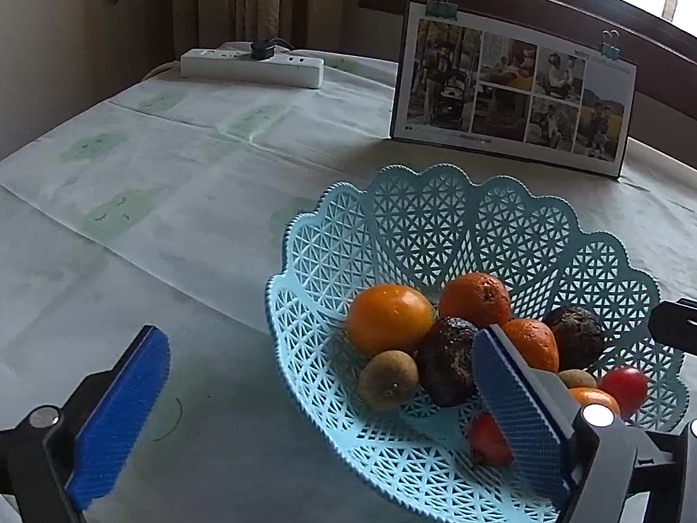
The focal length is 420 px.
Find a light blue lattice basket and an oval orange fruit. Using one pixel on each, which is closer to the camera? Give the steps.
Light blue lattice basket: at (417, 228), depth ≈ 25.7 cm
Oval orange fruit: at (387, 317), depth ≈ 18.6 cm
Depths: 18.6 < 25.7
Closer: oval orange fruit
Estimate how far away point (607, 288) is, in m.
0.21
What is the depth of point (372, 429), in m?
0.16
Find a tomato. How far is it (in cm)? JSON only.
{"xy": [489, 448], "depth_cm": 15.0}
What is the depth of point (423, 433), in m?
0.17
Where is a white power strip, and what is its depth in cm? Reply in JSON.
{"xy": [286, 69], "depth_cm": 50.0}
